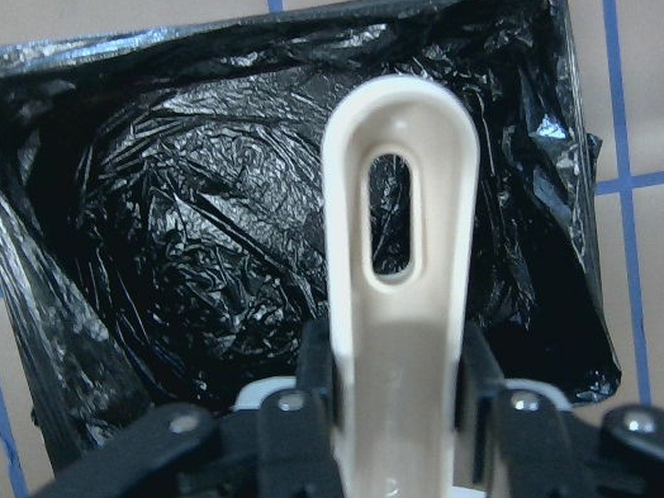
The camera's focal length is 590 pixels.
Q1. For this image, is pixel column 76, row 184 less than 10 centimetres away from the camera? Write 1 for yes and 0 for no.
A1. 0

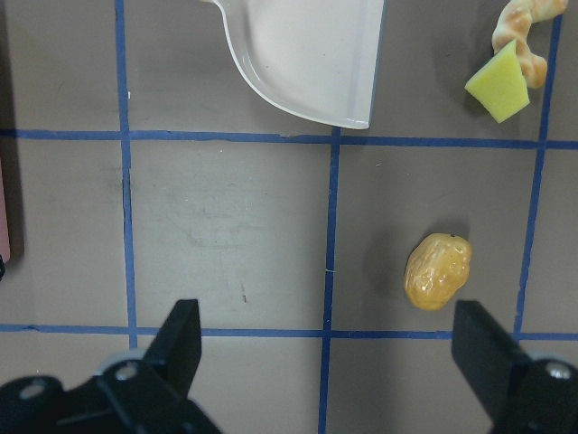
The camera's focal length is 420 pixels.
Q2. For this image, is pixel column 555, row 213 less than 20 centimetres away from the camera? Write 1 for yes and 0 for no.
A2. 0

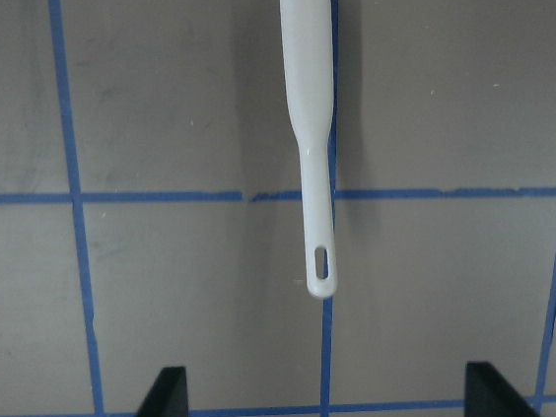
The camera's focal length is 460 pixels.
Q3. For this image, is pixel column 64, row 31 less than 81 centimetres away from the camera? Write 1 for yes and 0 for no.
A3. 1

